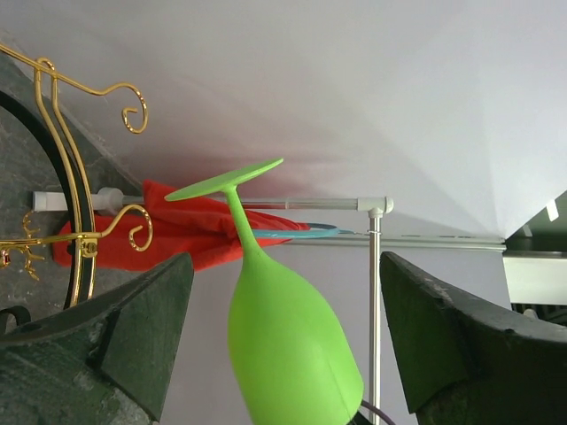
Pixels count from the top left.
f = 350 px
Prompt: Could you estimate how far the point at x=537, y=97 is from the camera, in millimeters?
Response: 492

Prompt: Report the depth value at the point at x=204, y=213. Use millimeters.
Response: 517

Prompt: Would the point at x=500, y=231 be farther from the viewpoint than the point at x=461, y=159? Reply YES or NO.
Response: YES.

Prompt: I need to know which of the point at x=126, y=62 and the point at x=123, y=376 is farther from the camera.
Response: point at x=126, y=62

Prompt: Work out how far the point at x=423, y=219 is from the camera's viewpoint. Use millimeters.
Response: 888

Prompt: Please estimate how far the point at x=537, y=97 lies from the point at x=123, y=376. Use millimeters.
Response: 606

